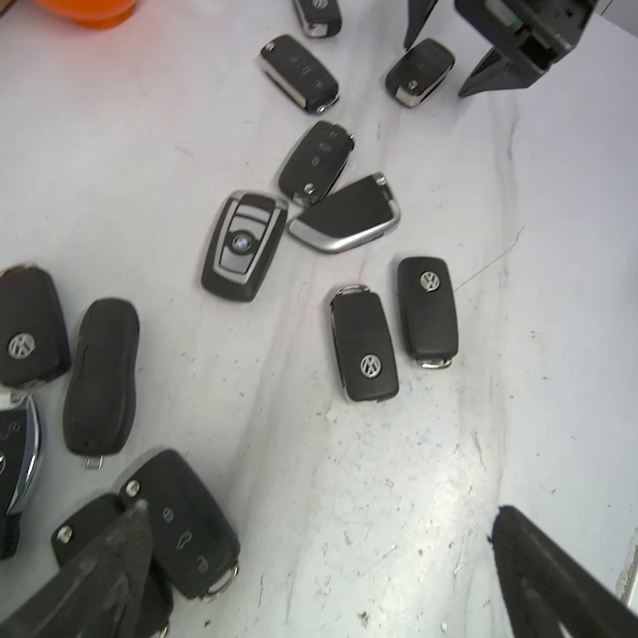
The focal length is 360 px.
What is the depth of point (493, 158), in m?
0.279
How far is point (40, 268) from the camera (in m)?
0.216
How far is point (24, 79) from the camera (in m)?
0.254
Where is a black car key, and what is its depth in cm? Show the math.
Position in the image: (28, 340)
Opposite edges: (12, 266), (37, 381)
Span in the image = √((37 − 12)² + (381 − 266)²) = 118 px
True span ≈ 6.4 cm
Depth = focal length × true span ÷ span in the image = 360 × 6.4 ÷ 118 = 19.5 cm
